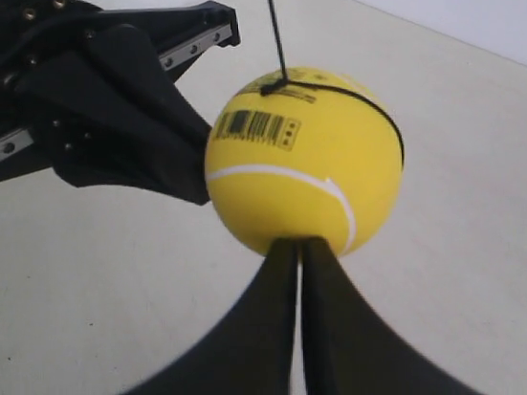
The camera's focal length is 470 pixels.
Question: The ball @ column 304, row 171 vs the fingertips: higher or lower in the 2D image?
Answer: higher

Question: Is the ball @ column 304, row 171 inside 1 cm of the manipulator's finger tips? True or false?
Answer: false

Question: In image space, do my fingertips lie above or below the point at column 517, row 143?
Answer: below

